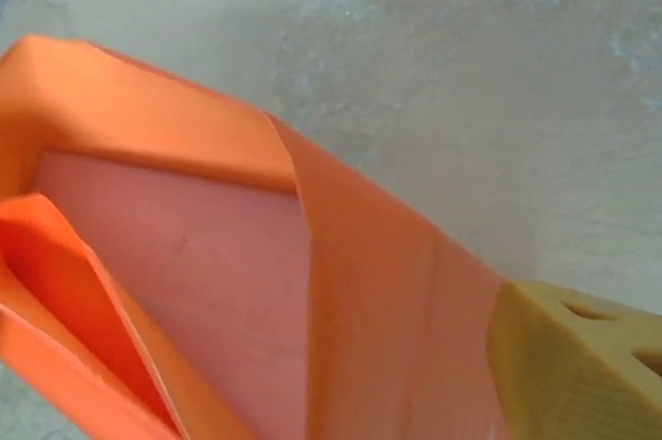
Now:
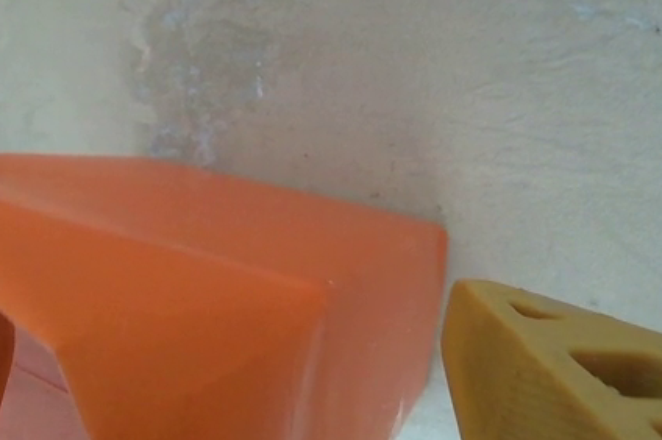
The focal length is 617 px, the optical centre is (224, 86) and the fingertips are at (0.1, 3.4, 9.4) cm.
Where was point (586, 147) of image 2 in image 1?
out of view
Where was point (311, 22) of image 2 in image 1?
[406, 126]
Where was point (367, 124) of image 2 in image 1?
[455, 214]
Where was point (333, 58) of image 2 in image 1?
[424, 157]
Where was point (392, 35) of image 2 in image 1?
[477, 134]
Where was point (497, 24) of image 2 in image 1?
[572, 120]
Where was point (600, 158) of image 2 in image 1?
out of view
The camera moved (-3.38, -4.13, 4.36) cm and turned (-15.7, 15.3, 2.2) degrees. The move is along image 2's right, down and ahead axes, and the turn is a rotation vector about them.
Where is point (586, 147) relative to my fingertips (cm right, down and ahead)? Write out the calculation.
Same point in image 1: out of view, so can't triangulate
Depth by eye ~ 22.3 cm
Right of the camera = (x - centre x) * depth / focal length = (586 - 224) * 22.3 / 617 = 13.1 cm
Down from the camera = (y - centre y) * depth / focal length = (147 - 86) * 22.3 / 617 = 2.2 cm
From the fingertips = (right, down, depth) - fingertips = (13.1, 2.2, 22.3) - (0.1, 3.4, 9.4) = (13.0, -1.2, 12.9) cm
If I closed now, would that point be between the fingertips? no
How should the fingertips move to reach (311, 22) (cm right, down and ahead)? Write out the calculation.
Same point in image 1: (406, 126)
Lens distortion: small
Corrected for the turn = (406, 126) rotated by (15.7, -15.3, -2.2) degrees = (235, -48)
Disparity in x = 235 - 311 = -76 px
Pixels from centre = 235 - 224 = 11 px
Depth = (focal length * move right - pixels from centre * move ahead) / disparity = (617 * (-3.38) - 11 * 4.36) / (-76) = (-2085.46 - 47.96) / (-76) = -2133.42 / (-76) = 28.1 cm
Right of the camera = (x - centre x) * depth / focal length = (311 - 224) * 28.1 / 617 = 4.0 cm
Down from the camera = (y - centre y) * depth / focal length = (22 - 86) * 28.1 / 617 = -2.9 cm
From the fingertips = (right, down, depth) - fingertips = (4.0, -2.9, 28.1) - (0.1, 3.4, 9.4) = (3.9, -6.3, 18.7) cm
If I closed now, would that point be between the fingertips? no
